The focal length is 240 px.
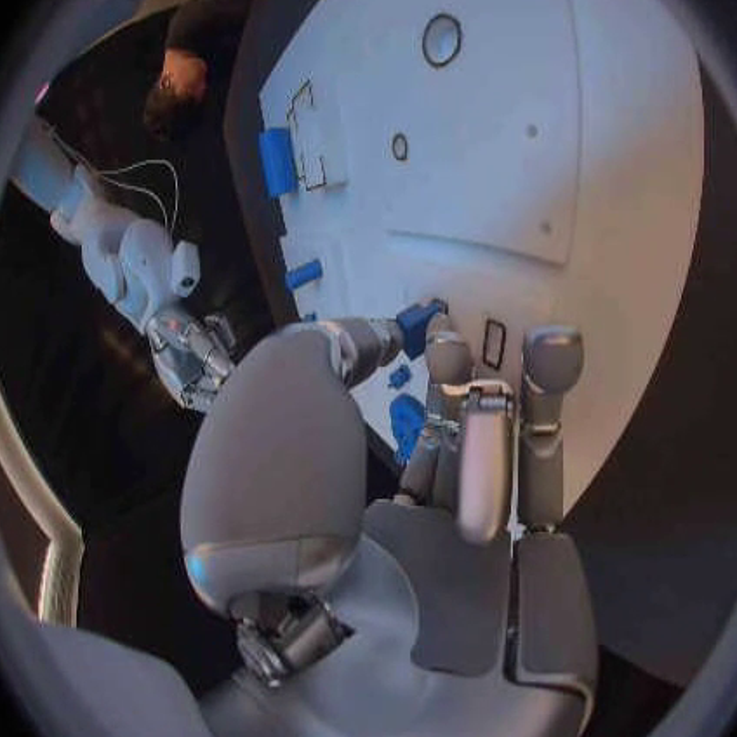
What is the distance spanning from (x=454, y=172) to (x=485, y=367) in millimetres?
87

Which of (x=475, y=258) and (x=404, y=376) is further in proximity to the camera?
(x=404, y=376)

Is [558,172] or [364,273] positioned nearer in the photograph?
[558,172]

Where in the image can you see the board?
(539,106)

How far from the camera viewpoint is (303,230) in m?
0.231

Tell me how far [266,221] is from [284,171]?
14.0 centimetres

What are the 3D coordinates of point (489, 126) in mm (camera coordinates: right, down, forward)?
(51, -85, 75)

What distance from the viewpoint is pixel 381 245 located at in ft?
0.516

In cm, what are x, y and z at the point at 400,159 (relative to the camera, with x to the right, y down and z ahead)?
(1.7, -9.5, 11.5)

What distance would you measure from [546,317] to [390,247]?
10.2 centimetres

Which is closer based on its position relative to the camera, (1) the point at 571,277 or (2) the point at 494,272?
(1) the point at 571,277

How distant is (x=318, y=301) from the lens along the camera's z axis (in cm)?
25.7

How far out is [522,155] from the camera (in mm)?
71

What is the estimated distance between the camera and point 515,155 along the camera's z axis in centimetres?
7.3

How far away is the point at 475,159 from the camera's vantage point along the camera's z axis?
0.284ft

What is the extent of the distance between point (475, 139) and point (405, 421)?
170mm

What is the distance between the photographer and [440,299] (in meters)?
0.136

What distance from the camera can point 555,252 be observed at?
78 millimetres
